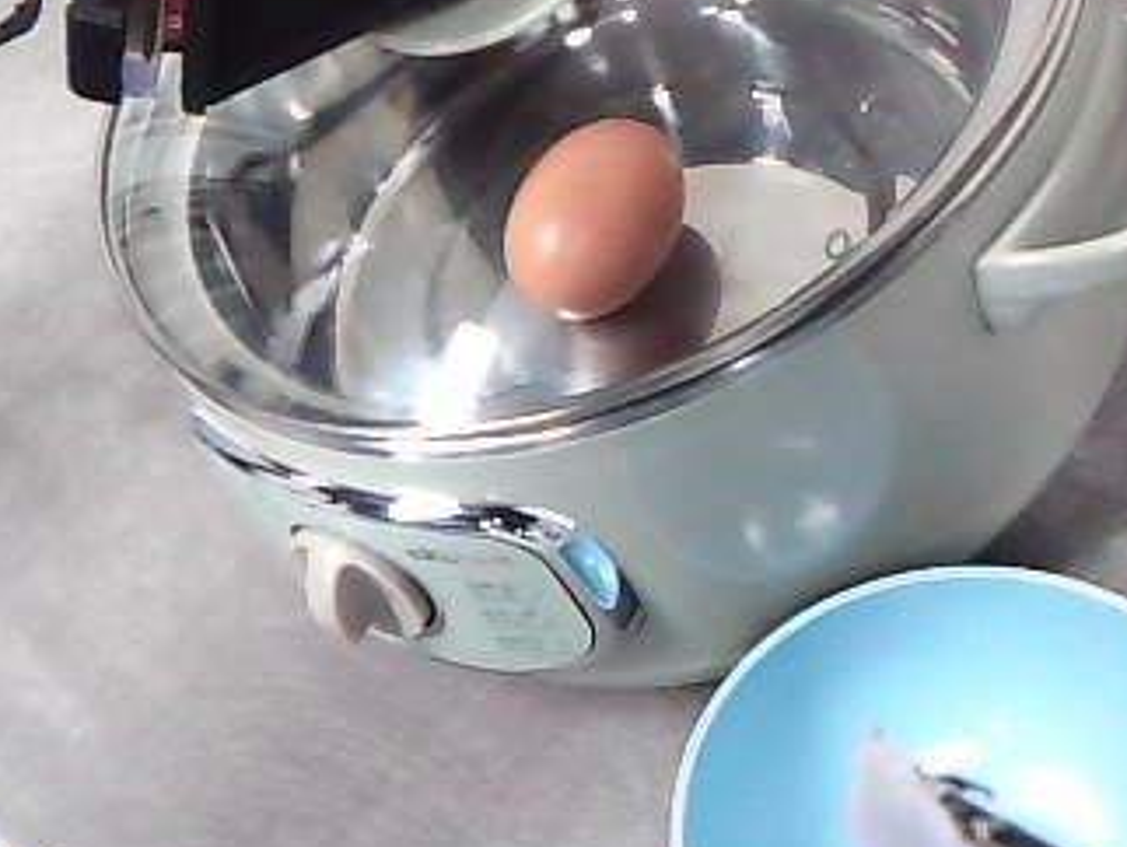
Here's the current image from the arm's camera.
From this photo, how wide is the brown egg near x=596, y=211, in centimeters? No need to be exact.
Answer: 4 centimeters.
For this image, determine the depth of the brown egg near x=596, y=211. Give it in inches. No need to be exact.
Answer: 16 inches.
